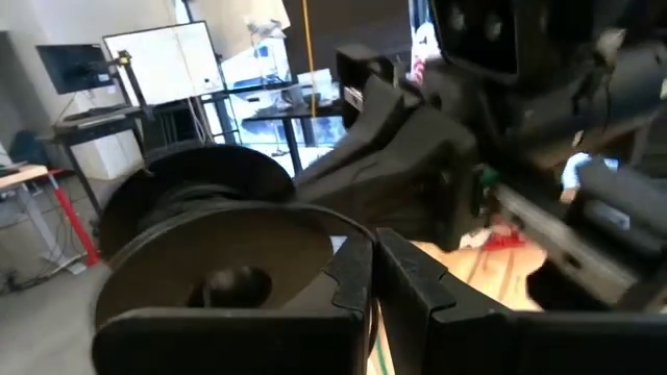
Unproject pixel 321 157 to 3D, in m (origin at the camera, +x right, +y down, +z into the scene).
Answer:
(-0.006, -0.014, 0.141)

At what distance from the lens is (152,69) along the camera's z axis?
11.805 ft

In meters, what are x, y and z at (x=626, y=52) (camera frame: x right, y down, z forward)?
(0.134, -0.064, 0.153)

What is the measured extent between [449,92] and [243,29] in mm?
4301

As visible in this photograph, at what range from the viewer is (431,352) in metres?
0.056

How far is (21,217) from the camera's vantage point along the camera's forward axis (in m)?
2.559

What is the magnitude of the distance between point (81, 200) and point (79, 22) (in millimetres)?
2041

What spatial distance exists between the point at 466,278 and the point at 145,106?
9.850 feet

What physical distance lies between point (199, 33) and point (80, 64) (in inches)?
65.77

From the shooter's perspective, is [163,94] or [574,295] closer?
[574,295]

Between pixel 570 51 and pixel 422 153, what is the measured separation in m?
0.063

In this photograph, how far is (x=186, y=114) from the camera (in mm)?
4269

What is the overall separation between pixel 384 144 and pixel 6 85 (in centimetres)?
456.6

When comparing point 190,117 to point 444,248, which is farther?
point 190,117

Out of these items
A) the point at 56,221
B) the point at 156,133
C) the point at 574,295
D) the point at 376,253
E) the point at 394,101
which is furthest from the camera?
the point at 156,133

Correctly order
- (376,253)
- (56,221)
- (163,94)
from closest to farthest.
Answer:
(376,253), (56,221), (163,94)

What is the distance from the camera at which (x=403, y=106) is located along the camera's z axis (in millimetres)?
142

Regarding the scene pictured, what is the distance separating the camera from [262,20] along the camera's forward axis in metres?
3.699

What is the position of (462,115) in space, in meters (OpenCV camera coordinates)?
(0.049, -0.030, 0.132)

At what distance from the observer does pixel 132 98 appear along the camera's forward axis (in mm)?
2840

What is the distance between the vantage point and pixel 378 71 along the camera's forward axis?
181 mm

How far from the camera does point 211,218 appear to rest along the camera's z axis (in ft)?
0.320
